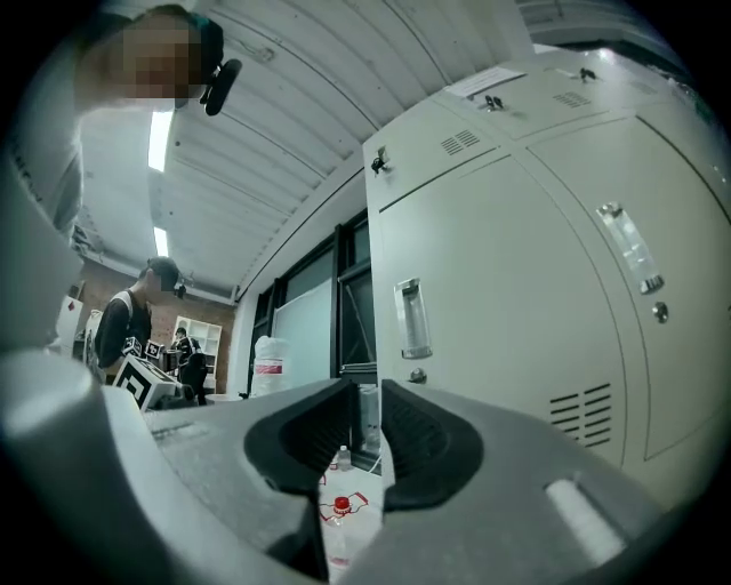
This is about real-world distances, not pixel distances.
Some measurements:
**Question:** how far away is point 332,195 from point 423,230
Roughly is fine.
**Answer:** 1.7 m

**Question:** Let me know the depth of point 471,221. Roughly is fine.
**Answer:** 0.2 m

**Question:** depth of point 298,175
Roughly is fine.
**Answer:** 1.6 m

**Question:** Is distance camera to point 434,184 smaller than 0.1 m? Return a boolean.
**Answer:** false

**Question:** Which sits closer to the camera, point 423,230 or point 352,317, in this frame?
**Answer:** point 423,230

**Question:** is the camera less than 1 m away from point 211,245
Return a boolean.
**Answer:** false

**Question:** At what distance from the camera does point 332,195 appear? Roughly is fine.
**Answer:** 1.6 m

